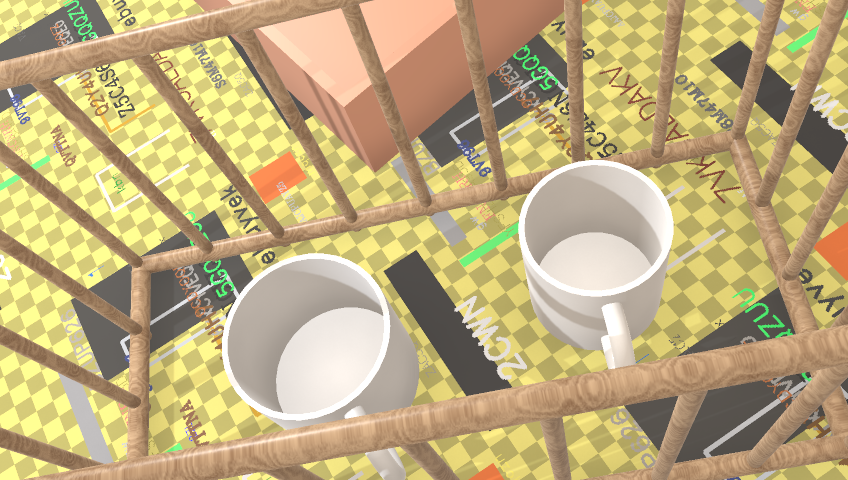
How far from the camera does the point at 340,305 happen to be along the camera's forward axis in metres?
0.49

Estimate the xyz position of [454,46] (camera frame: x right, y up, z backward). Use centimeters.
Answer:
(1.9, 11.8, -50.2)

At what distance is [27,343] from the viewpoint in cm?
38.5

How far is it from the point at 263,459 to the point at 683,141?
33.4 cm

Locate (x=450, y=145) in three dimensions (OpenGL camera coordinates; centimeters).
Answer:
(1.7, 6.1, -53.2)

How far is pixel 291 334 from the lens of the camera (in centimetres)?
48.8

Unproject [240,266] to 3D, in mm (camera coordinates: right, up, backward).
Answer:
(-116, -17, -523)

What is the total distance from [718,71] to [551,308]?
0.683 feet

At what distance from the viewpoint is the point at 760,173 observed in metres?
0.48

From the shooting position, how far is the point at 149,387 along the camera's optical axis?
1.635 feet

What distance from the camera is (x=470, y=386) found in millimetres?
462

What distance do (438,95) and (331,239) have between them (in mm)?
114

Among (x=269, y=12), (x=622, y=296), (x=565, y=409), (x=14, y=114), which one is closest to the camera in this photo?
(x=565, y=409)

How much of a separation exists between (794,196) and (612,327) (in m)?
0.17

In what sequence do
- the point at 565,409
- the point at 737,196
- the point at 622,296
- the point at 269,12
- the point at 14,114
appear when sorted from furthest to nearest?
the point at 14,114, the point at 737,196, the point at 622,296, the point at 269,12, the point at 565,409

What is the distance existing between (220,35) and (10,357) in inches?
11.82

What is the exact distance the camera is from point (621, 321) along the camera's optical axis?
388 mm

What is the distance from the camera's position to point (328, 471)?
1.497 feet

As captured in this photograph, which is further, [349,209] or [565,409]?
[349,209]

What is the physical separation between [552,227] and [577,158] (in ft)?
0.15

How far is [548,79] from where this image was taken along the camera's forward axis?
0.54 meters

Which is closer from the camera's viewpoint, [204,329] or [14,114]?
[204,329]

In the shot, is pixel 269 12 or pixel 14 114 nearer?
pixel 269 12
